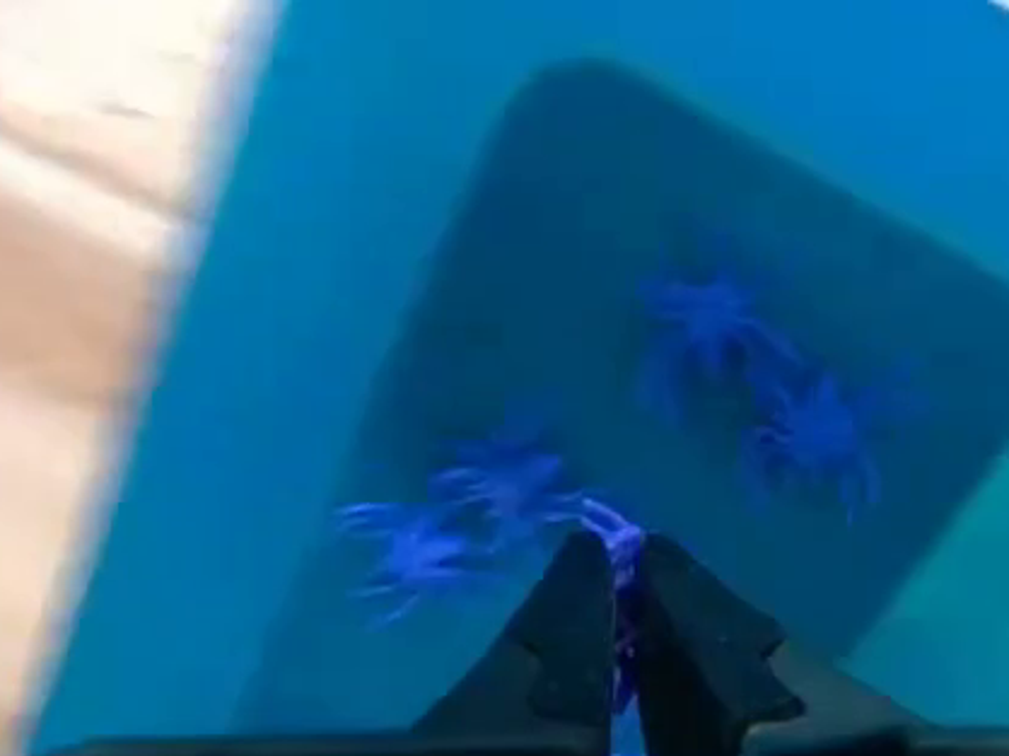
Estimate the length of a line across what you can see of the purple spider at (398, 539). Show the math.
Actual size: about 2.0 cm
Edge pixels: (381, 503), (425, 595)
Size in pixels = sqrt((425 - 381)^2 + (595 - 503)^2) = 102 px
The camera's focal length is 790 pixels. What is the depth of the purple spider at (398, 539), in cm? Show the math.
Depth = focal length * actual size / size in pixels = 790 * 2.0 / 102 = 15.5 cm
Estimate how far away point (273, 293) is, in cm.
14.0
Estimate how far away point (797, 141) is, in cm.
12.5
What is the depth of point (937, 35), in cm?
11.9
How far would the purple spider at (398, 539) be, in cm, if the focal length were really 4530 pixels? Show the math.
Depth = focal length * actual size / size in pixels = 4530 * 2.0 / 102 = 88.8 cm
